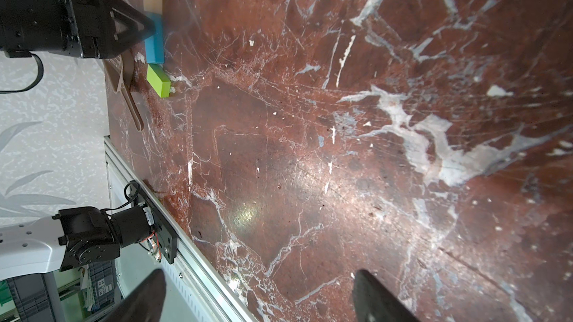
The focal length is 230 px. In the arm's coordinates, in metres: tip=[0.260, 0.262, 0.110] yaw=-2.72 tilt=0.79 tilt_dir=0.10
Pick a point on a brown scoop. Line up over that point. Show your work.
Brown scoop: pixel (120, 66)
Where the gripper would land: (358, 197)
Gap right in the image ≈ -0.429 m
Gap up in the image ≈ 0.107 m
Image right, in the arm's axes = (cos(yaw), sin(yaw)) = (cos(-2.72), sin(-2.72)) = (-0.912, -0.409)
Image up, in the arm's axes = (-sin(yaw), cos(yaw)) = (0.409, -0.912)
Move = gap right · image right + gap up · image up = -0.429 · (-0.912, -0.409) + 0.107 · (0.409, -0.912) = (0.435, 0.078) m
Target = tip + move = (0.260, 0.262) + (0.435, 0.078) = (0.695, 0.340) m
Length of the move = √(0.435² + 0.078²) = 0.442 m
Lined up to begin with (within 0.02 m)? 0.442 ≥ 0.02, so no
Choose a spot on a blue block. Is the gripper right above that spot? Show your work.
Blue block: pixel (154, 43)
Where the gripper would land: (358, 197)
Gap right in the image ≈ -0.286 m
Gap up in the image ≈ 0.127 m
Image right, in the arm's axes = (cos(yaw), sin(yaw)) = (cos(-2.72), sin(-2.72)) = (-0.912, -0.409)
Image up, in the arm's axes = (-sin(yaw), cos(yaw)) = (0.409, -0.912)
Move = gap right · image right + gap up · image up = -0.286 · (-0.912, -0.409) + 0.127 · (0.409, -0.912) = (0.313, 0.001) m
Target = tip + move = (0.260, 0.262) + (0.313, 0.001) = (0.573, 0.263) m
Length of the move = √(0.313² + 0.001²) = 0.313 m
Lined up (within 0.02 m)? 0.313 ≥ 0.02, so no
